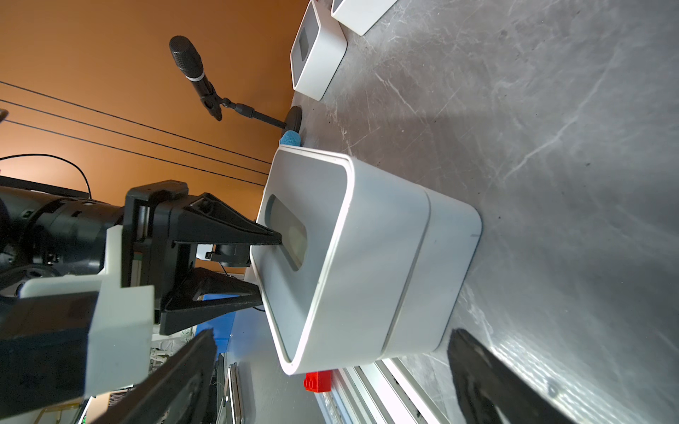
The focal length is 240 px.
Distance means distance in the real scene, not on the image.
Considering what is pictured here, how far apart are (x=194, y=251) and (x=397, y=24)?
364 mm

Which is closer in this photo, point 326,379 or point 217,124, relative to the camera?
point 326,379

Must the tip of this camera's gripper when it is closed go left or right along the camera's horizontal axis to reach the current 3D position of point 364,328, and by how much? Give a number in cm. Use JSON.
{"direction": "right", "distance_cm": 1.9}

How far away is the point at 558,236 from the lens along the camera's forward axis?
0.466 ft

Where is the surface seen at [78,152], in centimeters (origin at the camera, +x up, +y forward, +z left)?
(12.5, 58.9, 62.9)

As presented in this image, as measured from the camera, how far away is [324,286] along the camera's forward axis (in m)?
0.127

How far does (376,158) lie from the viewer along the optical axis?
0.312m

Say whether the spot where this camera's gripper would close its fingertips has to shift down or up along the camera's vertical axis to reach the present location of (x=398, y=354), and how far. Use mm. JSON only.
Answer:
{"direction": "down", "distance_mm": 50}

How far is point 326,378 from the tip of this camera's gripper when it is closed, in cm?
25.4

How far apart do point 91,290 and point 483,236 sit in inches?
9.00

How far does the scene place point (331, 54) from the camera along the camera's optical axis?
0.453 m

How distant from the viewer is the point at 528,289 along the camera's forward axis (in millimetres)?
150

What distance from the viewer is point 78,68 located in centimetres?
55.0

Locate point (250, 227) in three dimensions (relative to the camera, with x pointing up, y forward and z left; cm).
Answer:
(-1.6, 19.9, 6.8)

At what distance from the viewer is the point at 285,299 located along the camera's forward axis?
16.2 cm

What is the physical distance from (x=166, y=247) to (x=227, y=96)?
2.126 ft

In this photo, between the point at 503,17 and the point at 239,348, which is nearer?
the point at 503,17

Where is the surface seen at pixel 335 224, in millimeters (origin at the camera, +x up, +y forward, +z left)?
(-9, 129, -2)

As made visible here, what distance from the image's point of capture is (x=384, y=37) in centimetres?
34.9

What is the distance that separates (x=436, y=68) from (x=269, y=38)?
626 millimetres

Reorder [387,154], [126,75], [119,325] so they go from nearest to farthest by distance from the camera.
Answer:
[119,325] → [387,154] → [126,75]

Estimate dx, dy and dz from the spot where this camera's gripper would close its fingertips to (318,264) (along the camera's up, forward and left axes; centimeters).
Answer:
(2.0, 4.1, 0.8)

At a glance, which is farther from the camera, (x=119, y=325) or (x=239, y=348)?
(x=239, y=348)

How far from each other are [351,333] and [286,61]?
780 mm

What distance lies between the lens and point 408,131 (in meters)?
0.269

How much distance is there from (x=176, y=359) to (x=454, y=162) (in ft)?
0.737

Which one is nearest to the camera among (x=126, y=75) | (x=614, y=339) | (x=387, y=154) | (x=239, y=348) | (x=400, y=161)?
(x=614, y=339)
